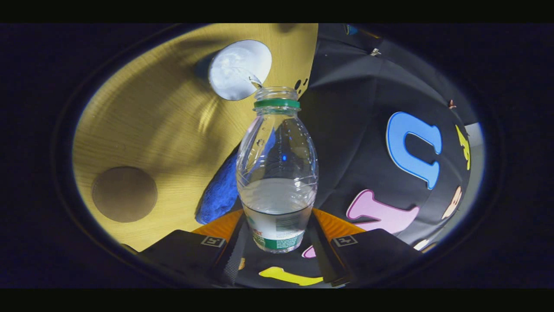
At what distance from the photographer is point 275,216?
9.7 cm

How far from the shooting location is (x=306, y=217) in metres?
0.113

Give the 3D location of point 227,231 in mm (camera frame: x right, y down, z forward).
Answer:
(-43, 63, 92)

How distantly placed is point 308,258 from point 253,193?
0.461 metres

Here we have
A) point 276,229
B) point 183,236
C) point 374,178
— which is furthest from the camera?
point 374,178

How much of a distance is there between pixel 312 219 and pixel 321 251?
49 millimetres

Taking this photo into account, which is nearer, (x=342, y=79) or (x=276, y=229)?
(x=276, y=229)

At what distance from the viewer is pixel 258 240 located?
124 millimetres

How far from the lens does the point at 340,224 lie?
9.9 cm

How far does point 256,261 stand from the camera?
383 millimetres

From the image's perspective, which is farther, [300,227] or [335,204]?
[335,204]

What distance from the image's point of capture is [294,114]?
0.094 m

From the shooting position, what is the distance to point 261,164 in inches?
3.57

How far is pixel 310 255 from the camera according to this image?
348 mm

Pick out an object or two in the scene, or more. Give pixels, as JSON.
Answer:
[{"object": "clear water bottle", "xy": [277, 173]}, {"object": "towel", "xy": [220, 190]}, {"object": "teacup", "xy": [239, 69]}, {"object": "round brown coaster", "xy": [124, 194]}]

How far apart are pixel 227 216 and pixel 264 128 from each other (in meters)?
0.105

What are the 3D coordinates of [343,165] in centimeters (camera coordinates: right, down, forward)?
(22.6, -0.3, 41.1)

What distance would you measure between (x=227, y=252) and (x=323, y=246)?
7.0 cm
